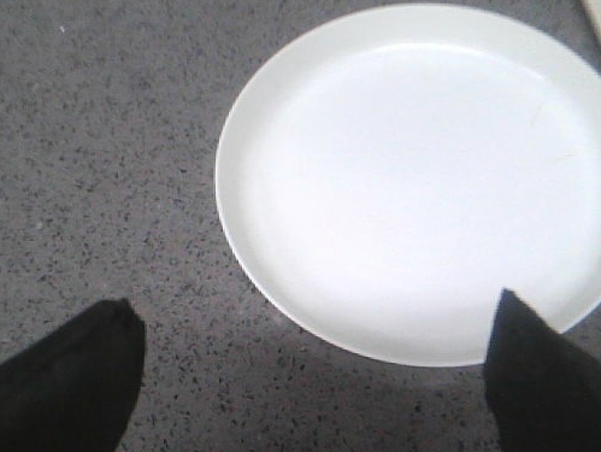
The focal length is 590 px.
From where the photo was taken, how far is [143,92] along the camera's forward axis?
1.058 feet

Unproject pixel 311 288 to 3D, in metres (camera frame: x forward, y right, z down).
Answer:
(0.253, 0.005, 0.027)

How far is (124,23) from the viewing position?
0.349 meters

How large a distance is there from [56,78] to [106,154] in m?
0.065

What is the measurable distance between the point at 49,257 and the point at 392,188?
16.4cm

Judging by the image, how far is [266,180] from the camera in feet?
0.928

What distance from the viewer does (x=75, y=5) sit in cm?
36.1

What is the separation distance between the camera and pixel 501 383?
104 millimetres

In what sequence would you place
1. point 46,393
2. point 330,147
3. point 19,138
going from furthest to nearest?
point 19,138 → point 330,147 → point 46,393

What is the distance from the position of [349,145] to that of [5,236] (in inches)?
6.78

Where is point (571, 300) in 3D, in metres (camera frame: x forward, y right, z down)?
(0.232, 0.106, 0.029)

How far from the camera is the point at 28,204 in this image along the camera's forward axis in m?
0.297

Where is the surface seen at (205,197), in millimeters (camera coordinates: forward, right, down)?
(289, -46, -14)

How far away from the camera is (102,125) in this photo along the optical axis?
315mm

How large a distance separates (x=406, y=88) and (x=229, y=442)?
18.7cm

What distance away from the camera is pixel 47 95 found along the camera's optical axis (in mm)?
329

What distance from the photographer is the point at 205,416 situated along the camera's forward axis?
0.239 meters

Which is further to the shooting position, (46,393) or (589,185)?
(589,185)

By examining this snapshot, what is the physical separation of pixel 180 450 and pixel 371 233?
119 mm

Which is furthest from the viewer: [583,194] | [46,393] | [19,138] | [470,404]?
[19,138]

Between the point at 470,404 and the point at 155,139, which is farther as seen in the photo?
the point at 155,139

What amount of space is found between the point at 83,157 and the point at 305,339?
0.497 feet

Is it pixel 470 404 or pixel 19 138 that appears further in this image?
pixel 19 138
